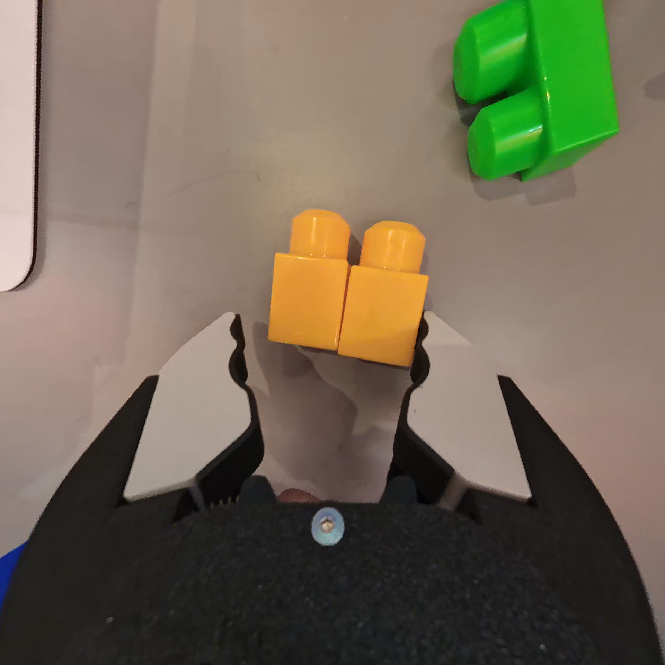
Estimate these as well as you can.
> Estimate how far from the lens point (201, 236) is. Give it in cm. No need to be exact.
Point (201, 236) sits about 15 cm away.
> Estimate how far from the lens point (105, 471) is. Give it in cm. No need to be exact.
Point (105, 471) sits about 6 cm away.
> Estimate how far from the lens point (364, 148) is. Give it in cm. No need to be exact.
Point (364, 148) sits about 14 cm away.
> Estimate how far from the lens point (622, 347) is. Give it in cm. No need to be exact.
Point (622, 347) sits about 13 cm away.
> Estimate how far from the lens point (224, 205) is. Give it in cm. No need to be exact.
Point (224, 205) sits about 15 cm away.
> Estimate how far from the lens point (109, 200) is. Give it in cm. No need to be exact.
Point (109, 200) sits about 16 cm away.
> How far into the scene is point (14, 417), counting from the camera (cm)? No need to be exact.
Its depth is about 19 cm.
